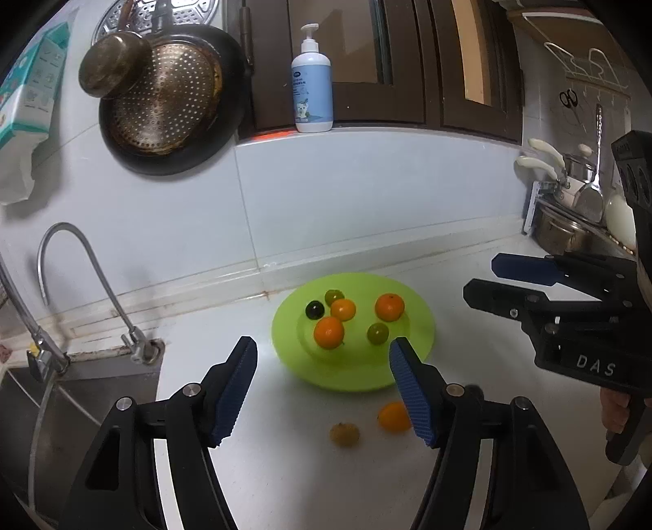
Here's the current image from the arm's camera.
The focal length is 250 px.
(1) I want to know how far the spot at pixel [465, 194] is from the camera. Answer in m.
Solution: I'd say 0.445 meters.
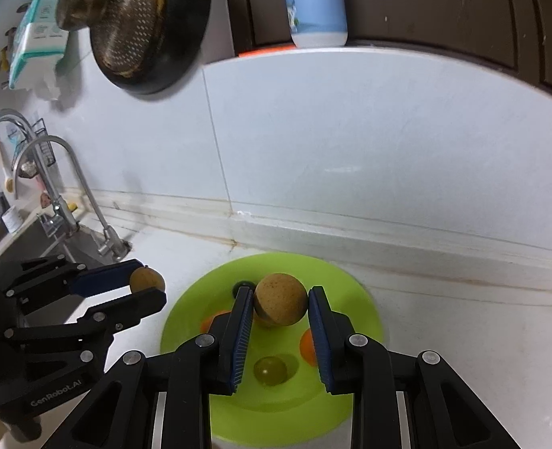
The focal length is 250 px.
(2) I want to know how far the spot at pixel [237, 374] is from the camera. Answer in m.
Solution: I'd say 0.072 meters.
